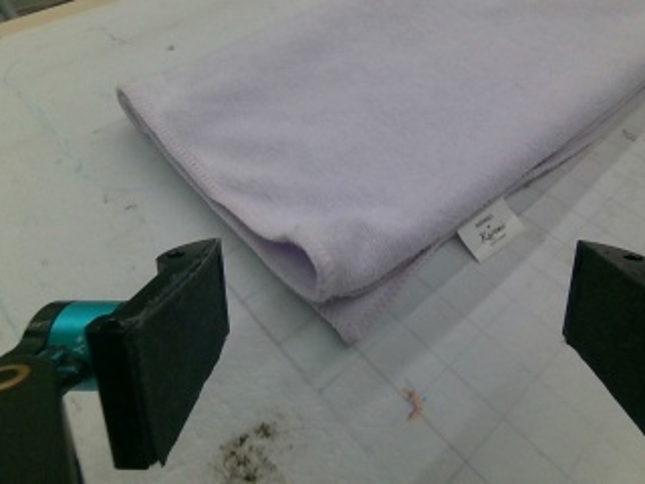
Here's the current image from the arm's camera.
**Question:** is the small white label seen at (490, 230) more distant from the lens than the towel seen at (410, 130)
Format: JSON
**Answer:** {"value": false}

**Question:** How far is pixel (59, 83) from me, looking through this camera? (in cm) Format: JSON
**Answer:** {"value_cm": 27.7}

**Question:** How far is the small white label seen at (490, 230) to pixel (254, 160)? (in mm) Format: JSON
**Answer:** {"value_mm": 113}

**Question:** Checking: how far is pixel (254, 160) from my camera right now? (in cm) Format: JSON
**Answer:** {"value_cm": 21.0}

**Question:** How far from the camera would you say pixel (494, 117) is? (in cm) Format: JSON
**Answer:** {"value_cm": 21.3}

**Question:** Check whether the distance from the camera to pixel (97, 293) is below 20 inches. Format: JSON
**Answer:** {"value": true}

